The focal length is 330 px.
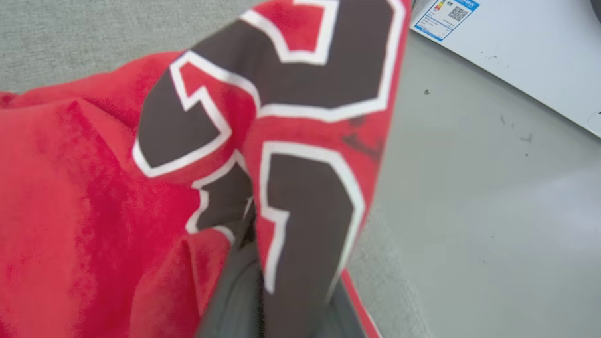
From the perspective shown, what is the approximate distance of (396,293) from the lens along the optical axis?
16.3 cm

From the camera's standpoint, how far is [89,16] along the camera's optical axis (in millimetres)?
170

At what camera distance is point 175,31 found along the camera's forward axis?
18.7cm

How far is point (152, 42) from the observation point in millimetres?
179

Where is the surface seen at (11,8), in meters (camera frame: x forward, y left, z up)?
(0.156, 0.153, 0.086)

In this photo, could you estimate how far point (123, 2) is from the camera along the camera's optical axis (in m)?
0.182

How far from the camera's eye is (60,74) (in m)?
0.153

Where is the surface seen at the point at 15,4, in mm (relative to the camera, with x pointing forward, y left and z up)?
(158, 152, 88)

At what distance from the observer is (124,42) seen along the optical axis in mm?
172

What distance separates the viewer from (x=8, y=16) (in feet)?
0.505

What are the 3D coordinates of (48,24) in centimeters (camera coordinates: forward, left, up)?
(16.0, 13.3, 7.7)

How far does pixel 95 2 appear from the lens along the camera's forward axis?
0.175 m
